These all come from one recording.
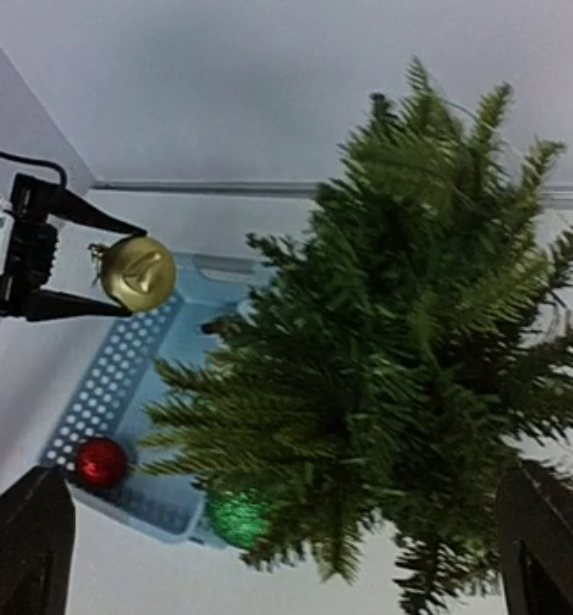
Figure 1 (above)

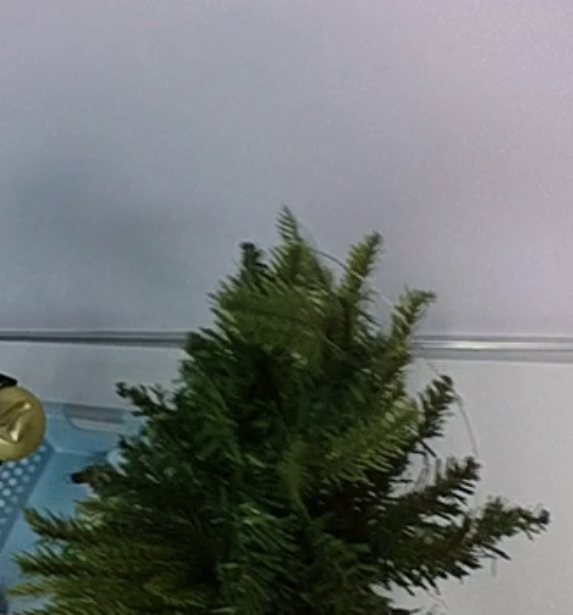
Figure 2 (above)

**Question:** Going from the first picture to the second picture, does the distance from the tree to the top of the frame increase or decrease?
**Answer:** increase

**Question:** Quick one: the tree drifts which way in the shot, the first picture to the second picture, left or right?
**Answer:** left

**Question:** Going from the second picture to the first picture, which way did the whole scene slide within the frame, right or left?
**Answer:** right

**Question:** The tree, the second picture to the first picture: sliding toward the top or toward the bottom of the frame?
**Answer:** toward the top

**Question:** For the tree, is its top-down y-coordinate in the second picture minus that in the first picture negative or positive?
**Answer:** positive

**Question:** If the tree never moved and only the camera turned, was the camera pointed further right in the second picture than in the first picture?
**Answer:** yes

